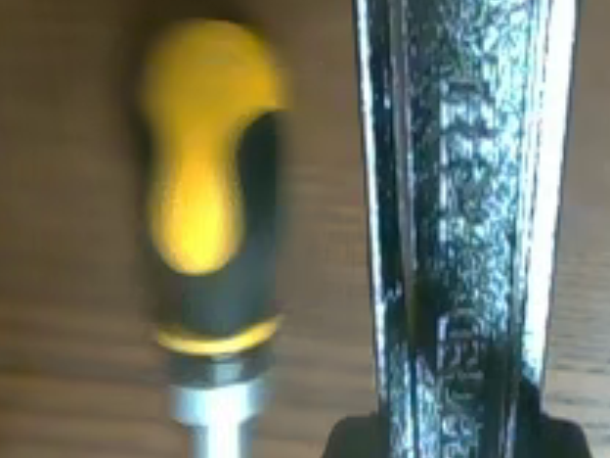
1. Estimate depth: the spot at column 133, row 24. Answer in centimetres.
Its depth is about 21.1 centimetres.
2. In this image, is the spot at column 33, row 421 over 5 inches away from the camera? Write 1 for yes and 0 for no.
1
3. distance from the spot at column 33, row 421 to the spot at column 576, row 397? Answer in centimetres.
approx 13.1 centimetres
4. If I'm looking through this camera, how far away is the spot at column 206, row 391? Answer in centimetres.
I'd say 21.4 centimetres.
